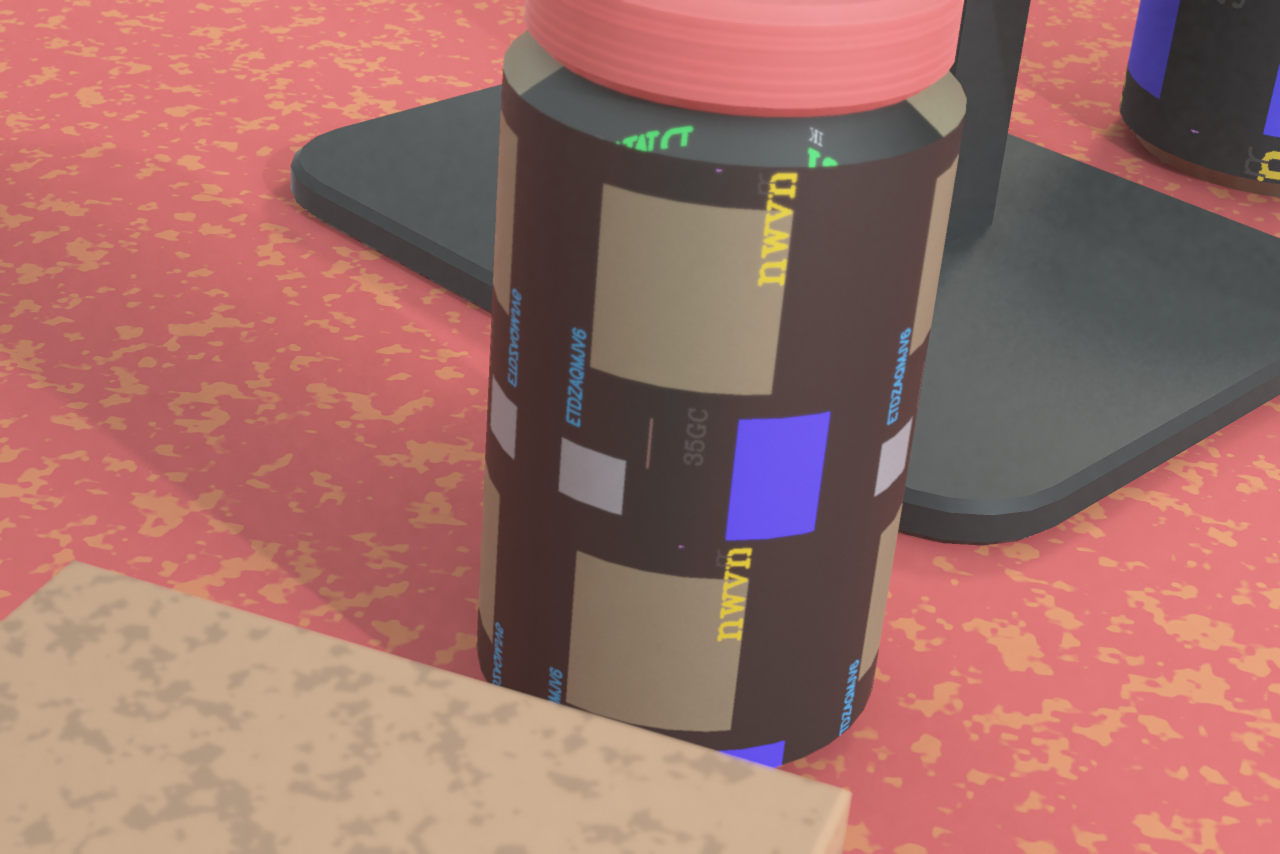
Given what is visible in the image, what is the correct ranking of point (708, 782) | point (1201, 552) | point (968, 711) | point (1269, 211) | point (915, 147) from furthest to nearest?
point (1269, 211)
point (1201, 552)
point (968, 711)
point (915, 147)
point (708, 782)

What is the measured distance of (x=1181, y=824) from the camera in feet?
1.07

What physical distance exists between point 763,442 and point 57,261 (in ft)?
0.77

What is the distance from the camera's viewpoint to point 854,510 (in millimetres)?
305

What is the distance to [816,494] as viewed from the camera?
298 mm

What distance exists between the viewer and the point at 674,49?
0.874 ft

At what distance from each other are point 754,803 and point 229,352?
0.27m

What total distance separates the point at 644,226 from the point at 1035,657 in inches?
5.07

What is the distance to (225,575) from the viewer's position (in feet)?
1.20

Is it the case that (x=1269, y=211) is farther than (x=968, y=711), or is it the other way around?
(x=1269, y=211)

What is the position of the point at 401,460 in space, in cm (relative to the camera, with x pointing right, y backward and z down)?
(-4.6, -40.5, 0.6)

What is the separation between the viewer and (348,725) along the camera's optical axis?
0.655 ft

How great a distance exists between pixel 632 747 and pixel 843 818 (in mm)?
21

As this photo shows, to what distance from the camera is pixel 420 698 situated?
0.669 ft

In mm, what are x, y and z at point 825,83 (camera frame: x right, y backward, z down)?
(24, -268, -44)

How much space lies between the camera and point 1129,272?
482mm

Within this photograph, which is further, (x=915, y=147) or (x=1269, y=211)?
(x=1269, y=211)

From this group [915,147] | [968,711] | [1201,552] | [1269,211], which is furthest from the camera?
[1269,211]

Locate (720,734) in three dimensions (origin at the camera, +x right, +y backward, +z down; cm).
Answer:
(1.2, -31.5, 4.6)

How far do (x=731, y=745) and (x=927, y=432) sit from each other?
112 millimetres

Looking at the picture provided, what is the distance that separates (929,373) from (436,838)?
0.856ft

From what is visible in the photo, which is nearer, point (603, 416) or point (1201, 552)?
point (603, 416)

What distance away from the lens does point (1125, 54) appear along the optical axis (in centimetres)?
64.8
